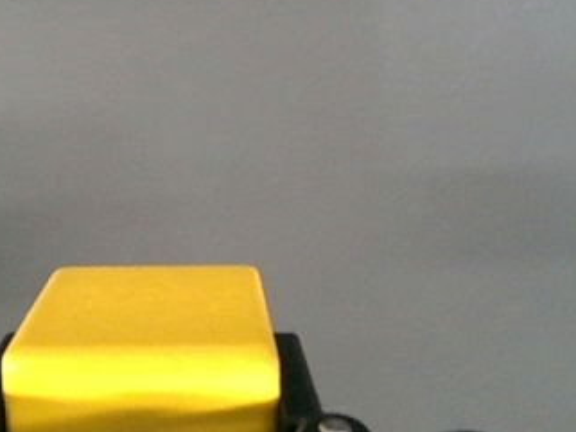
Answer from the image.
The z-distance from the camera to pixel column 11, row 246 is 0.424 m.
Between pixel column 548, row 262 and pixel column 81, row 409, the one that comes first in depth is pixel column 81, row 409.
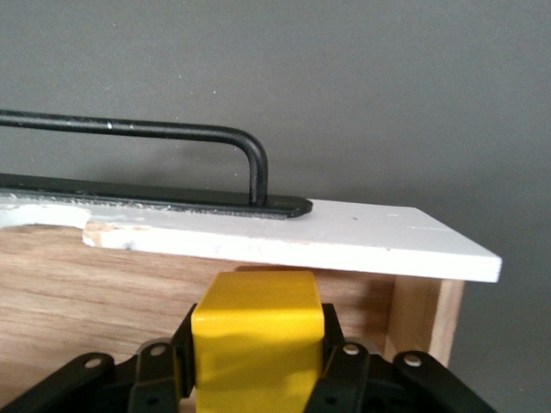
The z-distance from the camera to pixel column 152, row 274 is 0.180 m.
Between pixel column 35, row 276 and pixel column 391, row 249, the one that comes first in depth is pixel column 391, row 249.
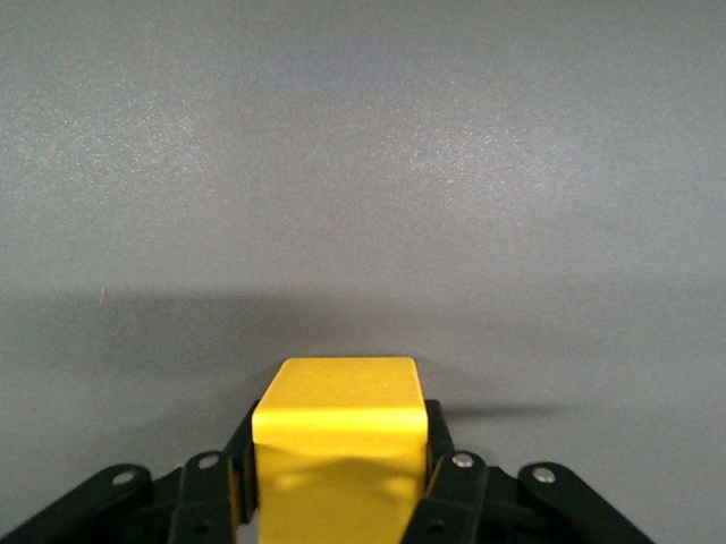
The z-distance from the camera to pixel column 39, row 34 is 0.155 m.
